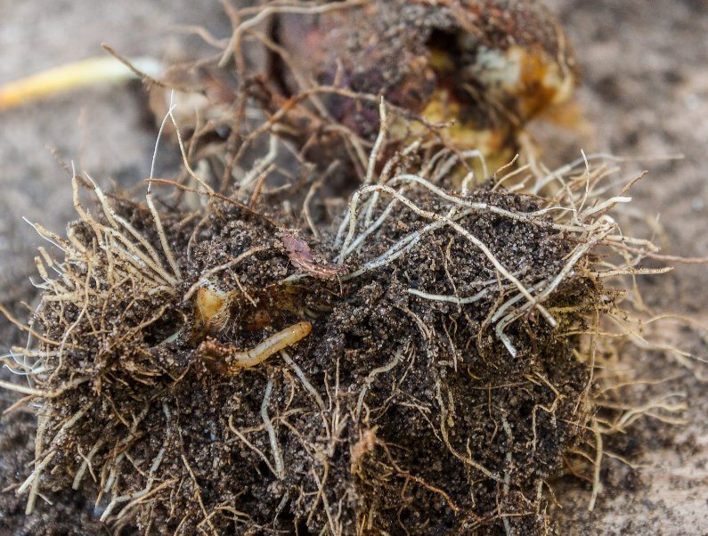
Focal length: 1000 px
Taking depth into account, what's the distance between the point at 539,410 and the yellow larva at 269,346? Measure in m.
0.056 m

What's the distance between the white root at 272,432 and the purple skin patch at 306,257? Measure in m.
0.035 m

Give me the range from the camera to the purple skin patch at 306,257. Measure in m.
0.199 m

